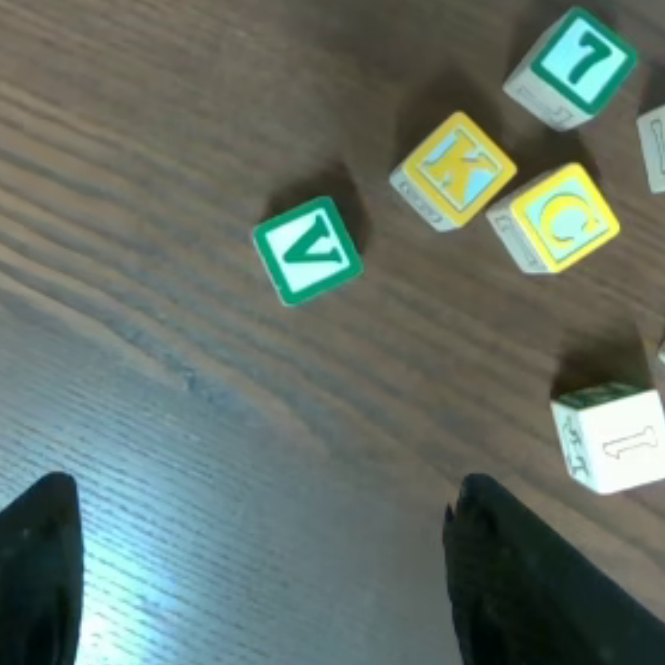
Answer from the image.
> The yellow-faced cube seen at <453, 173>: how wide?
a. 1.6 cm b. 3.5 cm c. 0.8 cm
b. 3.5 cm
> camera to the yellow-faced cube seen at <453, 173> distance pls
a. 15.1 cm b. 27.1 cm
b. 27.1 cm
